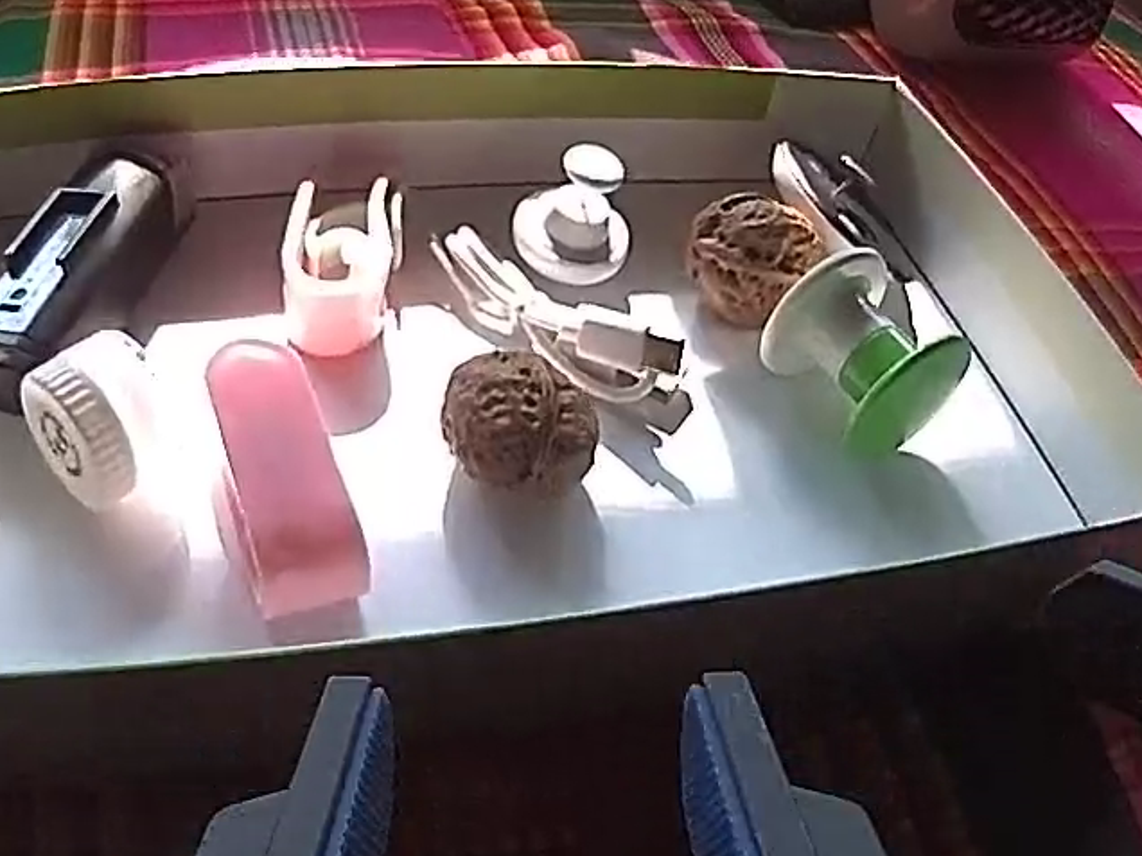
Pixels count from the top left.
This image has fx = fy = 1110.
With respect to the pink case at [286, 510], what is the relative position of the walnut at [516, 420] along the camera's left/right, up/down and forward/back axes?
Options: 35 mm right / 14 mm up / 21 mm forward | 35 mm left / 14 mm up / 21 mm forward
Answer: 35 mm right / 14 mm up / 21 mm forward
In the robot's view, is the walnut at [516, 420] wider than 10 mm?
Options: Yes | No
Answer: Yes
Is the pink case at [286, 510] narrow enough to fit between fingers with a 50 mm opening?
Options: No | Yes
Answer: Yes
